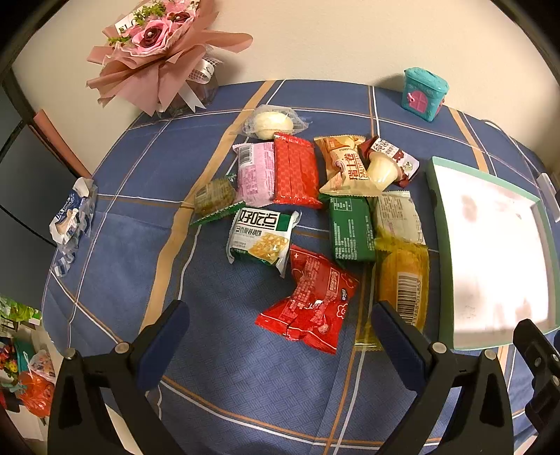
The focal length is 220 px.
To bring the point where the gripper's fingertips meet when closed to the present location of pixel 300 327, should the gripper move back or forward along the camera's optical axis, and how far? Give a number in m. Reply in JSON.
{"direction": "forward", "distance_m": 0.032}

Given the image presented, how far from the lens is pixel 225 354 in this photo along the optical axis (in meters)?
0.19

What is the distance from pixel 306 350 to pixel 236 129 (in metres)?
0.35

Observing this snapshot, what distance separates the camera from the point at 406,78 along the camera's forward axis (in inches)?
10.09

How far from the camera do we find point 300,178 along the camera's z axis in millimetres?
244

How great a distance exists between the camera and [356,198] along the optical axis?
0.720 feet

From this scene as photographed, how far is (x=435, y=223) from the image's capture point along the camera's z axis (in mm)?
213

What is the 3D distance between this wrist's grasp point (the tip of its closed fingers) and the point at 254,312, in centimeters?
8.6

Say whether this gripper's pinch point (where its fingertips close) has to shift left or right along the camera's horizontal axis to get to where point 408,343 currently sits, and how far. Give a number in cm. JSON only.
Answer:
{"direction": "right", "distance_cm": 5.2}

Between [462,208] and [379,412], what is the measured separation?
0.880ft

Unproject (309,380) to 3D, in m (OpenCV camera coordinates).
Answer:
(0.028, 0.130, 0.168)

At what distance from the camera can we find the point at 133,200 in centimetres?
31.1

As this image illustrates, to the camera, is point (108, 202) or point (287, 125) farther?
point (108, 202)

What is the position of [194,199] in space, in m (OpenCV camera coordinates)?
(-0.107, -0.052, 0.255)

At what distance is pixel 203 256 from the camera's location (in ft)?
0.79

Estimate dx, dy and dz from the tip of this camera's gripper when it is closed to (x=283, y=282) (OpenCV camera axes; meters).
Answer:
(0.005, 0.008, 0.083)

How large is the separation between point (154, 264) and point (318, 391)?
24.4cm

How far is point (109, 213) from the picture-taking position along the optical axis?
312mm

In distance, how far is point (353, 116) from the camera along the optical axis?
30.7 cm

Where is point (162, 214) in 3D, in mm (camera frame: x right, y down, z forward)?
(-169, -38, 280)

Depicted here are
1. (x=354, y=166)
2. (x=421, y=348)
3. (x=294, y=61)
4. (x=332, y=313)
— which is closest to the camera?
(x=421, y=348)

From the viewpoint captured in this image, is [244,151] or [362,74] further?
[362,74]

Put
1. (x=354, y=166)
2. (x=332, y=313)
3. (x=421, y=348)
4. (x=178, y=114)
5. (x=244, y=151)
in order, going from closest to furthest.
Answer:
(x=421, y=348) → (x=332, y=313) → (x=354, y=166) → (x=244, y=151) → (x=178, y=114)

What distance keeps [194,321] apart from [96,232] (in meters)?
0.29

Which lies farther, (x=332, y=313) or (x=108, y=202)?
(x=108, y=202)

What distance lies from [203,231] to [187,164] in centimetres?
14.4

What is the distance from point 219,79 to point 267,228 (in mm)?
494
